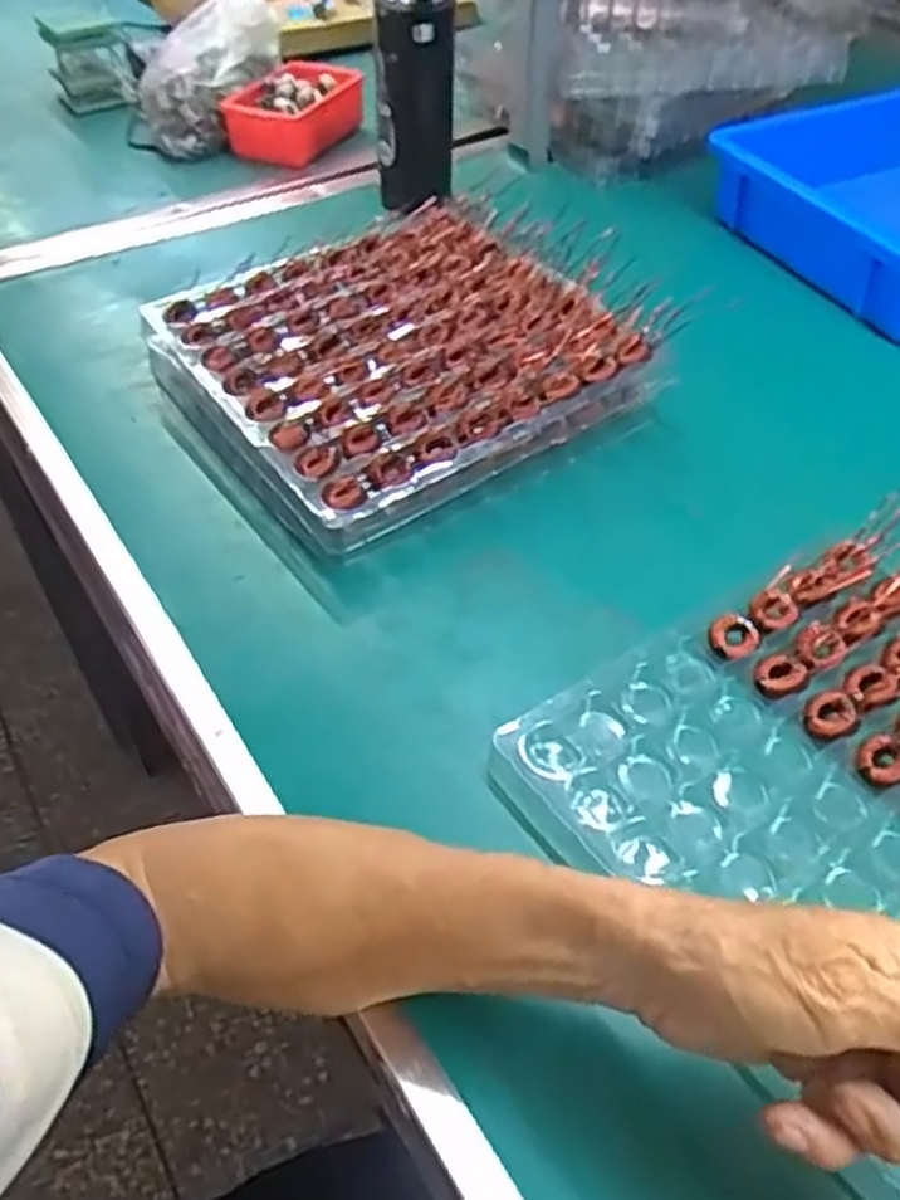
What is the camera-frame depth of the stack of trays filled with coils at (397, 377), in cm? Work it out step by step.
Edges: (260, 504), (638, 310)
Real size across the line of sight ≈ 31.2 cm
Size in the image = √((638 − 260)² + (504 − 310)²) = 425 px
Focal length ≈ 930 px
Distance from the camera = focal length × real size / size in the image = 930 × 31.2 / 425 = 68.3 cm
